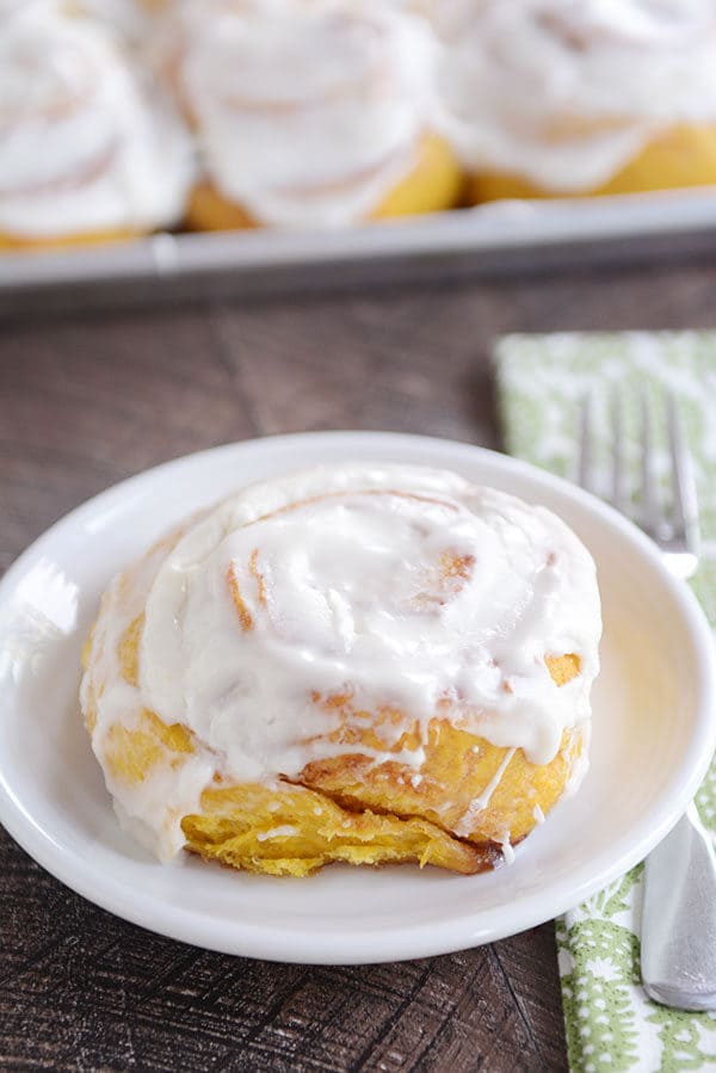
The span of the frosted cinnamon roll located at column 346, row 673 from edge to edge is 10 cm.
The picture puts the frosted cinnamon roll located at column 346, row 673 at a depth of 34 cm.
